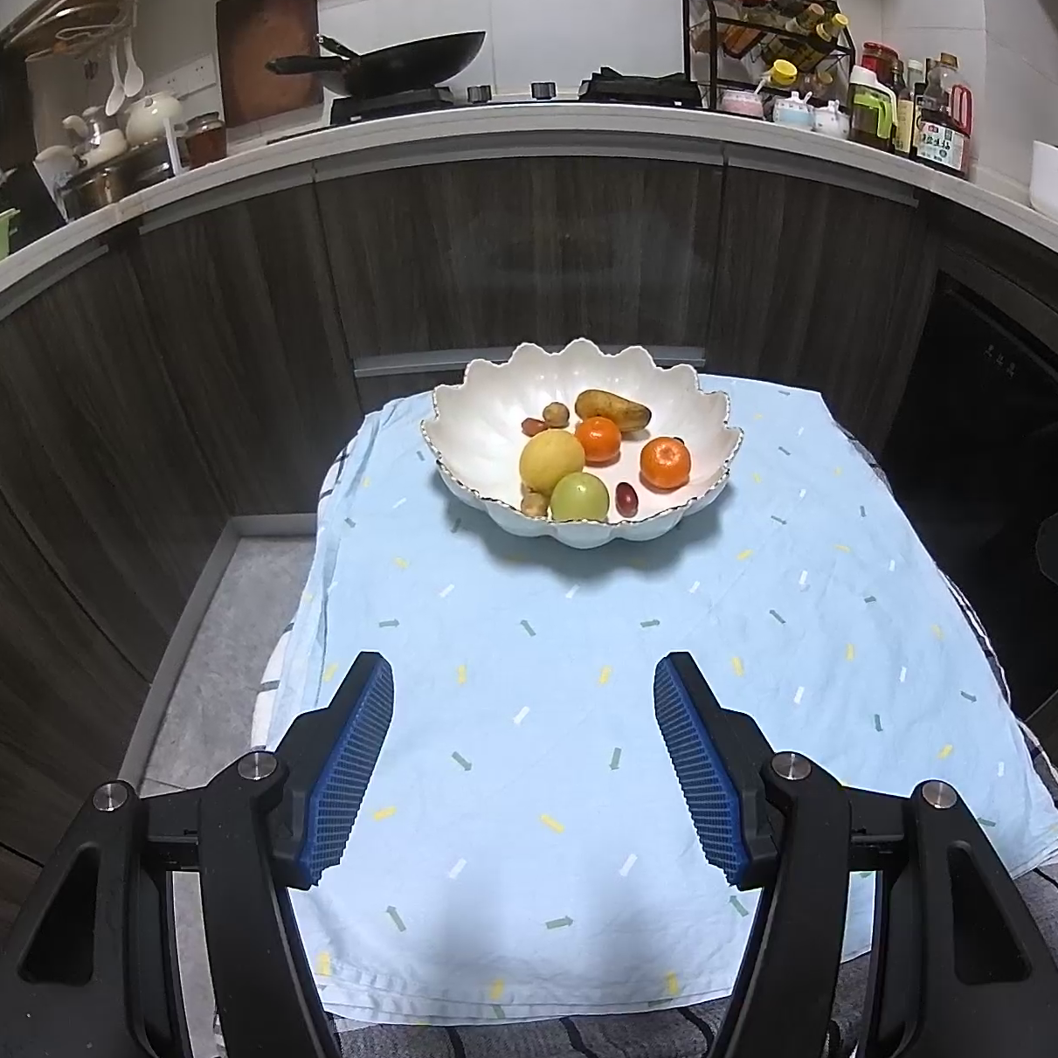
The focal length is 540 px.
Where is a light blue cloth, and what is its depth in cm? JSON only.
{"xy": [522, 871], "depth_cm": 25.7}
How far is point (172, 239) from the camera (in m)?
0.655
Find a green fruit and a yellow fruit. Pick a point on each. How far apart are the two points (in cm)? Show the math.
Green fruit: pixel (580, 496), depth ≈ 42.2 cm
Yellow fruit: pixel (551, 453), depth ≈ 44.6 cm
Gap in the image plane ≈ 4.3 cm
Depth gap = 44.6 - 42.2 = 2.4 cm
Straight-line distance = sqrt(gap in the image plane^2 + depth gap^2) = sqrt(4.3^2 + 2.4^2) = 4.9 cm
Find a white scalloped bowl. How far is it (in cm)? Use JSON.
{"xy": [473, 433], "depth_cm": 52.1}
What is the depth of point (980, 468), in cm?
60.1
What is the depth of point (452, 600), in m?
0.404
